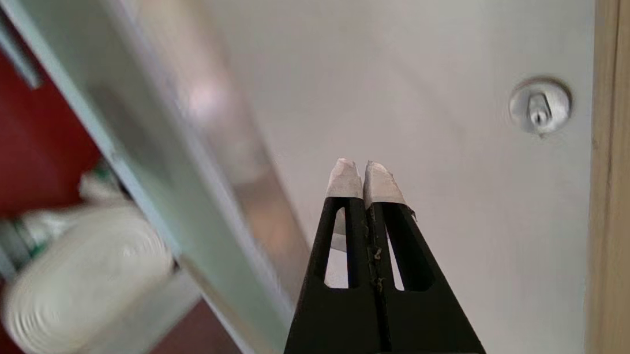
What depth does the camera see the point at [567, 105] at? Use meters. 0.336
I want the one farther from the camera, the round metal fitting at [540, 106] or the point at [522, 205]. point at [522, 205]
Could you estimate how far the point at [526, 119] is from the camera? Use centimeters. 36.6
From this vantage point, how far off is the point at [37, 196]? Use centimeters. 69.5
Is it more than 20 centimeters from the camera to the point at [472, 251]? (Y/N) Y.
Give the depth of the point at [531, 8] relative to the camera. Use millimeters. 327
